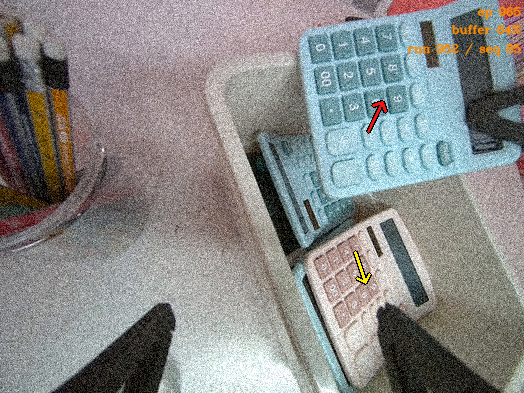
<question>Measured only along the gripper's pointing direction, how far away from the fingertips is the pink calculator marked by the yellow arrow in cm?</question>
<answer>10.1 centimeters</answer>
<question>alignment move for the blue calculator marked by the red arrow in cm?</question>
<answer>right by 8.3 centimeters; up by 7.0 centimeters</answer>
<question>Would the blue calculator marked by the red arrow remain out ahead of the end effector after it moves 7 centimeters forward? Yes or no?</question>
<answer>yes</answer>
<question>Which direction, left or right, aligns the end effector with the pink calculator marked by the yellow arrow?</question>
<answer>right</answer>
